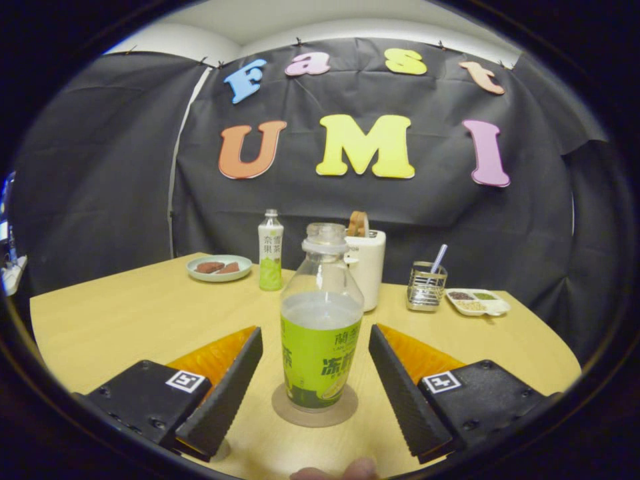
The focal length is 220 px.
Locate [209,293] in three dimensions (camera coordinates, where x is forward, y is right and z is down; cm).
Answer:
(47.2, -27.6, 15.1)

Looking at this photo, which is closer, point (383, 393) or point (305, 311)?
point (305, 311)

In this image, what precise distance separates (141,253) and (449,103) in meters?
1.545

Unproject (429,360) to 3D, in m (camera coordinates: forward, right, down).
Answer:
(0.090, 0.062, 0.077)

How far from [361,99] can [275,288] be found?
82.3 centimetres

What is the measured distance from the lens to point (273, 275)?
525 millimetres

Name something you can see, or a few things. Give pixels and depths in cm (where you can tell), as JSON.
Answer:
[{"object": "wooden table", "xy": [141, 313]}, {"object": "white divided dish", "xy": [478, 302], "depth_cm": 40.4}, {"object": "clear bottle", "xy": [320, 327]}, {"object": "wire holder", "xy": [427, 287]}, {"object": "white toaster", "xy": [368, 267], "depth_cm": 41.1}, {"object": "round brown coaster", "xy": [315, 419]}]

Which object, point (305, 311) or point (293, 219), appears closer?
point (305, 311)

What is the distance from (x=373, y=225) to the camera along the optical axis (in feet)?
2.207

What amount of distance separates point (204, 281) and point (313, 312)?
528 mm

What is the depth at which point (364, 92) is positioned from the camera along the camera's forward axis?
2.076ft

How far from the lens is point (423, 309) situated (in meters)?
0.427

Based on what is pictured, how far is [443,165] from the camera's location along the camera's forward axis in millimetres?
575

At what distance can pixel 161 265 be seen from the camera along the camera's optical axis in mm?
639

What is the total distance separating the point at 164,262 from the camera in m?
0.681

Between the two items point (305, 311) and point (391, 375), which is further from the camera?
point (305, 311)

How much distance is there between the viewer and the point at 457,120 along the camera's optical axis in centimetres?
53.1

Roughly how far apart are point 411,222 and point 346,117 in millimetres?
498
